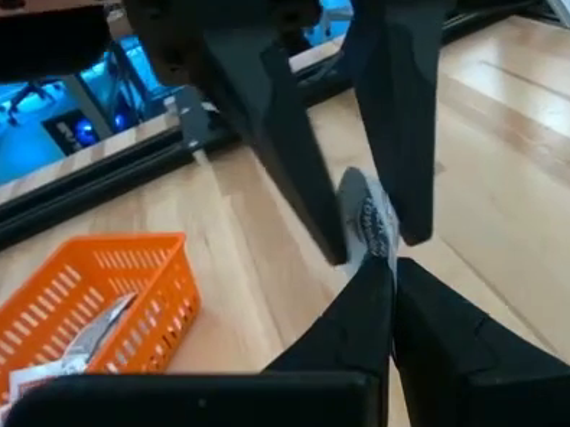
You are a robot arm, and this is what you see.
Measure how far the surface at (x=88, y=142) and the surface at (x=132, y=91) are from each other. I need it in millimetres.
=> 681 mm
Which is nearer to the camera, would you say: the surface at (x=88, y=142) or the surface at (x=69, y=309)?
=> the surface at (x=69, y=309)
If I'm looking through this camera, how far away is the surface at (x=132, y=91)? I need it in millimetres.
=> 2966 mm
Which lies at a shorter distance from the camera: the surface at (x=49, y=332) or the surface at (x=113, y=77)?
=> the surface at (x=49, y=332)
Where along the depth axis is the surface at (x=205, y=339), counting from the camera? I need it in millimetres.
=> 323 mm
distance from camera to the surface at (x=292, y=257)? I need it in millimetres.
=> 355 mm
